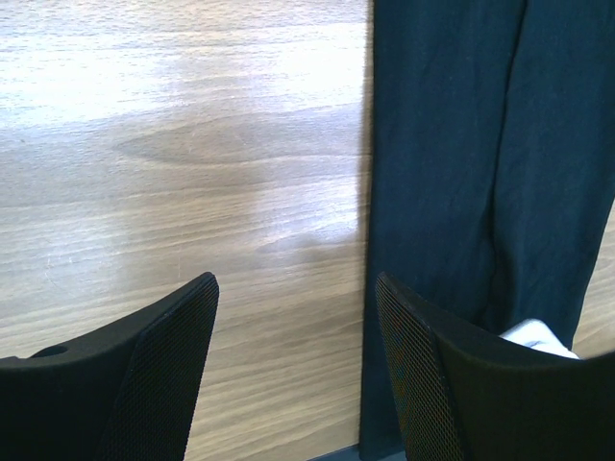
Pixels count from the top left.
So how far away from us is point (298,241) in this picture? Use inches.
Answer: 9.4
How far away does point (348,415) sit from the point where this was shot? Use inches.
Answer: 11.6
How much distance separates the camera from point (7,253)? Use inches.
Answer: 7.4
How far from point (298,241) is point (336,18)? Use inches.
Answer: 5.1
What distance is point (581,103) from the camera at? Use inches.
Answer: 11.2
